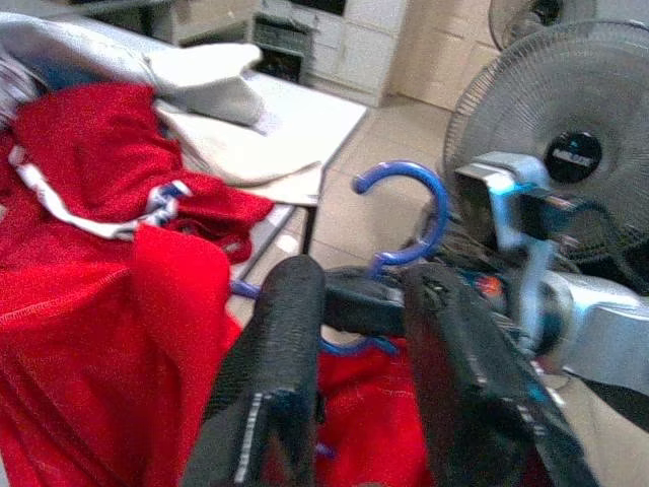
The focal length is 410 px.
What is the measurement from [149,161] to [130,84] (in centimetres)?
9.7

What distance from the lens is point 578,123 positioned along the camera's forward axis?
26.47 inches

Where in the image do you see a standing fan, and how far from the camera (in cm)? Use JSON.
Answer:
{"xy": [558, 122], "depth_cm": 68.5}

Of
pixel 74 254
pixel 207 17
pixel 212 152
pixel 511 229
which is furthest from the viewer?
pixel 207 17

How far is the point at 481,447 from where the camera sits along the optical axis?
6.1 centimetres

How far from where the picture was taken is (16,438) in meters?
0.209

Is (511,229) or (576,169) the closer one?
(511,229)

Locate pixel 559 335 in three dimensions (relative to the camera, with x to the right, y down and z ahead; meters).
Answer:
(0.126, 0.049, 0.219)

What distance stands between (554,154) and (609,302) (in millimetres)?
555

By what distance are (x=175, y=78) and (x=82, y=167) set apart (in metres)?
0.160

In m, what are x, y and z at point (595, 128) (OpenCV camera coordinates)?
(0.443, -0.189, 0.664)

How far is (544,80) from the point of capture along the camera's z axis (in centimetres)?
67.9

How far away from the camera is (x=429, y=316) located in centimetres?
7.4

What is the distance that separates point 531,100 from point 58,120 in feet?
2.291

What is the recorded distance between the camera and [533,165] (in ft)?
0.633

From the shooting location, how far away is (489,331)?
67 mm

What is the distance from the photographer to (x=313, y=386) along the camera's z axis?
2.45 inches

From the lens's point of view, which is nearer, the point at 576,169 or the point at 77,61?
the point at 77,61
